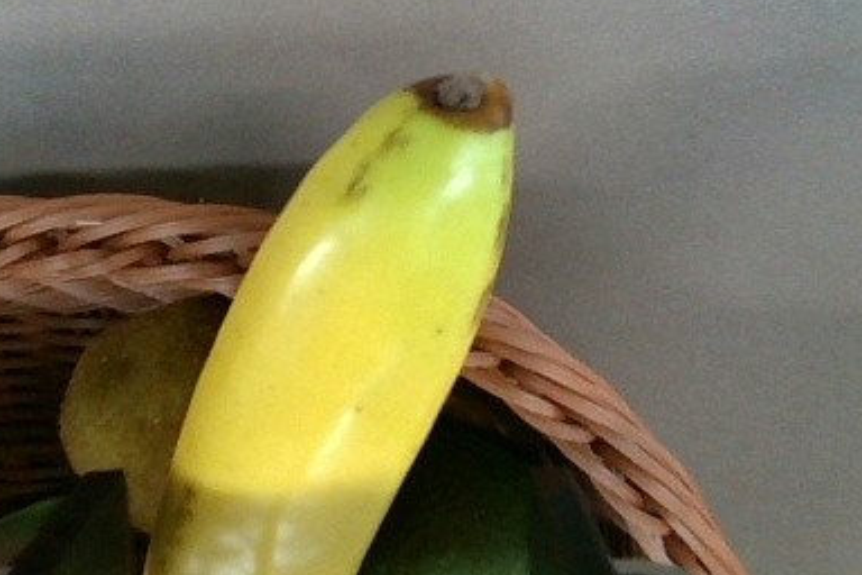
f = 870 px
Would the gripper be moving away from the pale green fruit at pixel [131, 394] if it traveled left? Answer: No.
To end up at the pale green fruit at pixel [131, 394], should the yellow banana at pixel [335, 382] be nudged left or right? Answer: Left.
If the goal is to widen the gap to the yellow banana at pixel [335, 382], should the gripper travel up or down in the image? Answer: Down.
